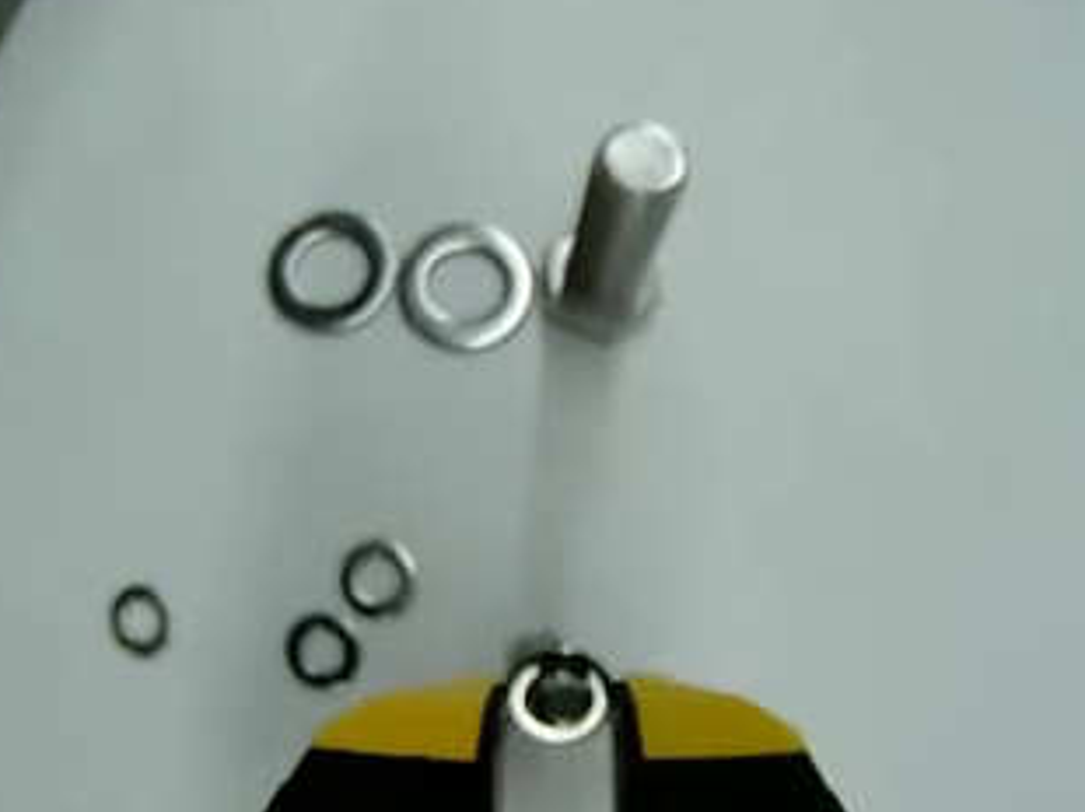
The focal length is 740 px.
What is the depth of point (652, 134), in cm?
13.8
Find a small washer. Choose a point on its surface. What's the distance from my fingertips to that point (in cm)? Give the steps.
Where the fingertips would meet: pixel (556, 698), depth ≈ 12.5 cm
Small washer: pixel (456, 334), depth ≈ 19.2 cm
Forward = object depth - fingertip depth = 19.2 - 12.5 = 6.7 cm
Right of the fingertips ≈ -2.4 cm
Down from the fingertips ≈ -6.8 cm
Distance = √(forward² + right² + down²) = √(6.7² + (-2.4)² + (-6.8)²) = 9.8 cm
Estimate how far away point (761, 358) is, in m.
0.196
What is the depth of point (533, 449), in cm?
18.4
